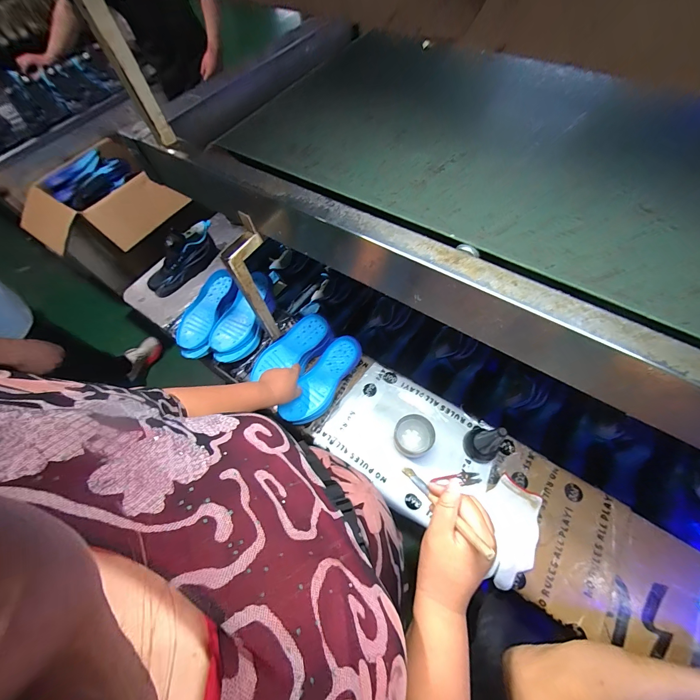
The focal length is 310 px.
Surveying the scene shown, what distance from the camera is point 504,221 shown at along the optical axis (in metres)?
0.40

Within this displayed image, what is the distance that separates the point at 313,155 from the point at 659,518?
0.99 metres

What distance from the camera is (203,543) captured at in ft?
0.65

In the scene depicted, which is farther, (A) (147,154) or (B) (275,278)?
(B) (275,278)

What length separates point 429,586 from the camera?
30.2cm

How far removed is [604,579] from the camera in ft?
1.82

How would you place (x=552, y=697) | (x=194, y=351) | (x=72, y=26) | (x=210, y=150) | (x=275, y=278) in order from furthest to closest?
1. (x=72, y=26)
2. (x=275, y=278)
3. (x=194, y=351)
4. (x=210, y=150)
5. (x=552, y=697)

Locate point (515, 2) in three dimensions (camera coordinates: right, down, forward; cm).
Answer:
(5.9, -12.5, 10.9)

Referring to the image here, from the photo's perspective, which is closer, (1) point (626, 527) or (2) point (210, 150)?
(2) point (210, 150)

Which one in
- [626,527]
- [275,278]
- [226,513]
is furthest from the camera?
[275,278]

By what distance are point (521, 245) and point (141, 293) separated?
40.06 inches

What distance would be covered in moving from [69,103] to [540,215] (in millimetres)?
1721

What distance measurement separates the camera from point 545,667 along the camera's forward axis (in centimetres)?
42.1

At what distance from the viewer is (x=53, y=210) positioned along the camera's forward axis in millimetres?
1126

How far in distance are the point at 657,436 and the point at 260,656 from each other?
883 mm

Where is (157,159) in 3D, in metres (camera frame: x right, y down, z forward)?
(-0.341, -0.337, 0.537)

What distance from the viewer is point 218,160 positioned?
1.655 feet

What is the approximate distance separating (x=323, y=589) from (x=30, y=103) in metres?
1.89

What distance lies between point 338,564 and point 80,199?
1482 mm

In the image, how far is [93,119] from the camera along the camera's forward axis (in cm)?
119.7

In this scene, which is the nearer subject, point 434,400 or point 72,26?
point 434,400

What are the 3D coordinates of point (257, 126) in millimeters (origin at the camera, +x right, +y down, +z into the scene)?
(-169, -410, 559)

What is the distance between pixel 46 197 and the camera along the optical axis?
3.665 ft
